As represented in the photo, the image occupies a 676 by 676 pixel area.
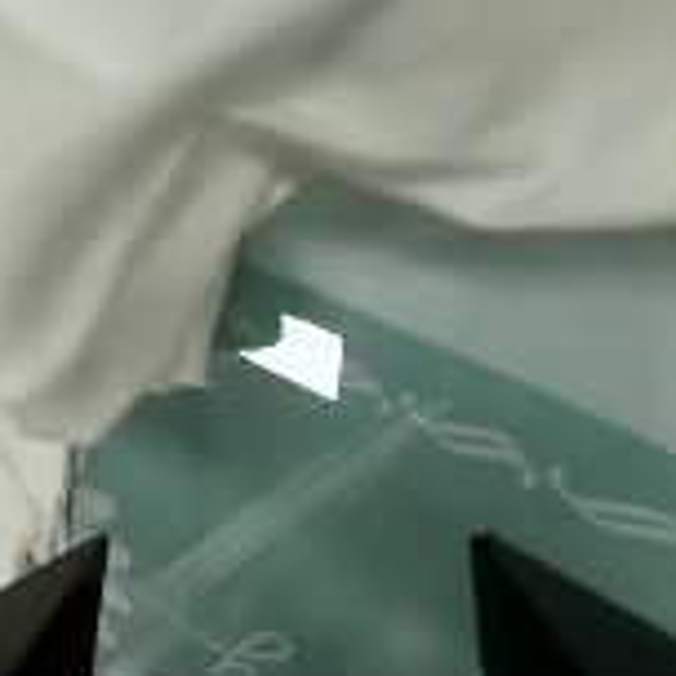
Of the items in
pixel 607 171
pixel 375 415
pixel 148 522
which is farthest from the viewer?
pixel 148 522

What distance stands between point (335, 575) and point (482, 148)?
0.427 ft

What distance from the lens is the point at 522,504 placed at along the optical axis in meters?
0.230

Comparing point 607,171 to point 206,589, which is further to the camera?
point 206,589

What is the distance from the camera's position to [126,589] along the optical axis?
334mm

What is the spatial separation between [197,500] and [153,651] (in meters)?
0.071

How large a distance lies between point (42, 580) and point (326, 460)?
10.8cm

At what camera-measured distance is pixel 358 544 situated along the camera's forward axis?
0.873 feet

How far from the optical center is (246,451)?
27.9cm

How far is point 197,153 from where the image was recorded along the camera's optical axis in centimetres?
24.5

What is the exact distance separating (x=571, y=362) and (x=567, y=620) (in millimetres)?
65

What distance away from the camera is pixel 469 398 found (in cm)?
22.5

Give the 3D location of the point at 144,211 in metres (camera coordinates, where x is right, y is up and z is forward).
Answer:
(-0.050, 0.032, 0.259)

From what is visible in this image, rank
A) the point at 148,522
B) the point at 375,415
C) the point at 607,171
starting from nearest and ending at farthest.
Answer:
the point at 607,171 < the point at 375,415 < the point at 148,522

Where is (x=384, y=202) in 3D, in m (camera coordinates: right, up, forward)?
(0.010, 0.029, 0.216)

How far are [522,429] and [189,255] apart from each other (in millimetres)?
96

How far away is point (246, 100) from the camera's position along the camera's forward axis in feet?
0.744

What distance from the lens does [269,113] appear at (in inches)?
8.85

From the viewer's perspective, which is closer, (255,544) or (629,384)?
(629,384)

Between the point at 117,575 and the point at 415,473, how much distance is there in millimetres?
137

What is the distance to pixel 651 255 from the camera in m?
0.187

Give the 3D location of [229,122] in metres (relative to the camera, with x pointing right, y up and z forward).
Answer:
(-0.025, 0.049, 0.233)

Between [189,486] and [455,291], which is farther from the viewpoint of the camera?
[189,486]
